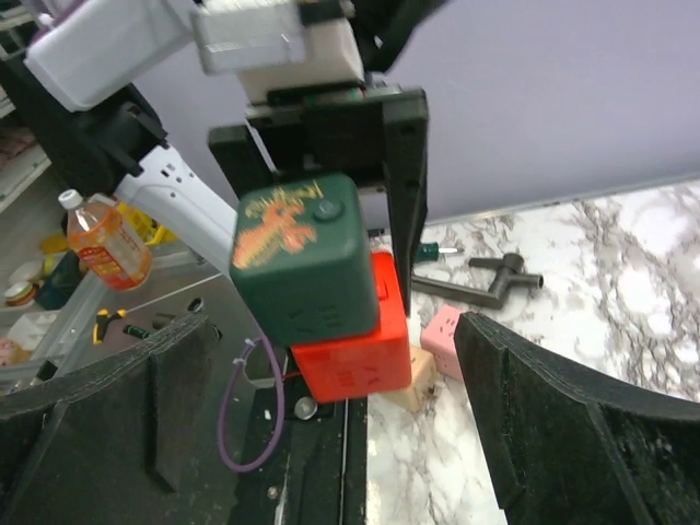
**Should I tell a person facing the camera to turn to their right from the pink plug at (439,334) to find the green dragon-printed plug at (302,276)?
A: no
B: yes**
B

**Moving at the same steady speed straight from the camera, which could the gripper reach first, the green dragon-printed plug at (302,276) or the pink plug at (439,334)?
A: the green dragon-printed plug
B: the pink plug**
A

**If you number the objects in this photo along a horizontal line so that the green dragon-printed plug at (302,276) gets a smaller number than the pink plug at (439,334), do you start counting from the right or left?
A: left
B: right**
A

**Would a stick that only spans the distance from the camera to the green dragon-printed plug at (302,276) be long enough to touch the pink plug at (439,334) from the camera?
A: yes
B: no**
B

